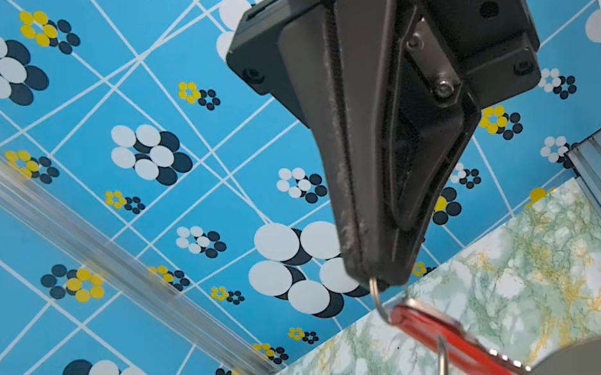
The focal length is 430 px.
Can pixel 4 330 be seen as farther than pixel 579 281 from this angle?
Yes

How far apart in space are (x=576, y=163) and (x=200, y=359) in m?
0.742

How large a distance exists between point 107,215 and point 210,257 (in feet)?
0.570

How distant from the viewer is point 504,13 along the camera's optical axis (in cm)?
13.2

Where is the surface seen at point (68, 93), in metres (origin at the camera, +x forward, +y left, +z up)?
(0.765, 0.319, 0.134)

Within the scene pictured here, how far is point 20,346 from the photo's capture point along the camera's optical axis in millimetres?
750

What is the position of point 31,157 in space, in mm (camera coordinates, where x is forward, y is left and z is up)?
(835, 390, 49)

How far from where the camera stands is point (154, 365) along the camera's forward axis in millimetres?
847

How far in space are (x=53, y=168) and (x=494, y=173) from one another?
70.8cm

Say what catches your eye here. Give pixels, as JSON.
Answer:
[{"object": "red key tag", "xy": [453, 336]}]

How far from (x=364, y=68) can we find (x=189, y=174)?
0.699 m

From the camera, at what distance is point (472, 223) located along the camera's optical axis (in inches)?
28.35

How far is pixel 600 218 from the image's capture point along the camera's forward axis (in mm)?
493

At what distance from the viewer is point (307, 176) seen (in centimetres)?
74.8

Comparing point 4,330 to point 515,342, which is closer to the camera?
point 515,342

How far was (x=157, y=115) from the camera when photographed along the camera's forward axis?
0.752m

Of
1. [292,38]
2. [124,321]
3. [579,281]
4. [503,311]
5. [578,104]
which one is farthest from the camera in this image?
[124,321]

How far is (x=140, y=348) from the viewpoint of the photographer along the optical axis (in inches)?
33.28
